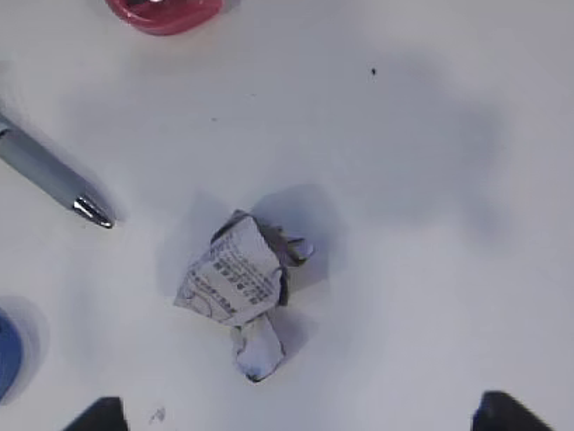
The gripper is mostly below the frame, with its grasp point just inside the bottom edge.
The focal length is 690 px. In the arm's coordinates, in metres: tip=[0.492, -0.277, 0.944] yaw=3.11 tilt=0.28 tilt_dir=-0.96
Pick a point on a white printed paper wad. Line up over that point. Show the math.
White printed paper wad: pixel (237, 288)
Spot straight below the gripper: (352, 254)
Offset right in the image: about -0.042 m
Offset up in the image: about -0.010 m
Image right, in the arm's axes = (cos(yaw), sin(yaw)) = (cos(3.11), sin(3.11)) = (-1.000, 0.032)
Image up, in the arm's axes = (-sin(yaw), cos(yaw)) = (-0.032, -1.000)
Move = offset right * image right + offset up * image up = -0.042 * (-1.000, 0.032) + (-0.010) * (-0.032, -1.000) = (0.042, 0.009) m
Target = tip + move = (0.492, -0.277) + (0.042, 0.009) = (0.534, -0.268) m
Length of the move = sqrt(0.042^2 + 0.009^2) = 0.043 m
Already lined up (within 0.02 m)? 0.043 >= 0.02, so no
